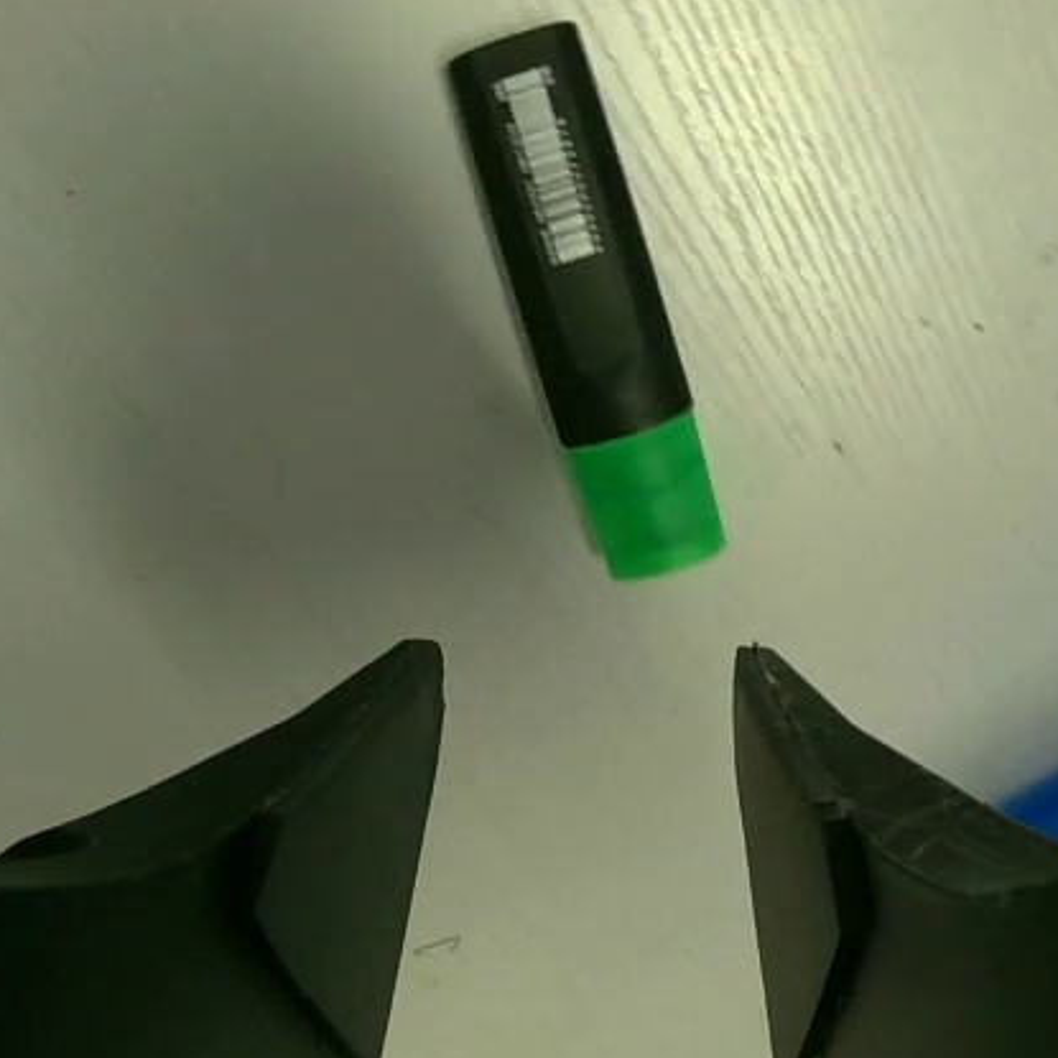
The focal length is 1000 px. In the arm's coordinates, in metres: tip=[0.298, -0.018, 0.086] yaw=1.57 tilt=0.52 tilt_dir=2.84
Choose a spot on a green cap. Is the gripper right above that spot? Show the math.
Green cap: pixel (646, 483)
Going straight down, the gripper lands at: (539, 500)
Gap right in the image ≈ 0.020 m
Gap up in the image ≈ 0.009 m
Image right, in the arm's axes = (cos(yaw), sin(yaw)) = (cos(1.57), sin(1.57)) = (0.001, 1.000)
Image up, in the arm's axes = (-sin(yaw), cos(yaw)) = (-1.000, 0.001)
Move = gap right × image right + gap up × image up = 0.020 × (0.001, 1.000) + 0.009 × (-1.000, 0.001) = (-0.009, 0.020) m
Target = tip + move = (0.298, -0.018) + (-0.009, 0.020) = (0.289, 0.002) m
Distance to move = √((-0.009)² + 0.020²) = 0.022 m
Lined up (within 0.02 m)? 0.022 ≥ 0.02, so no
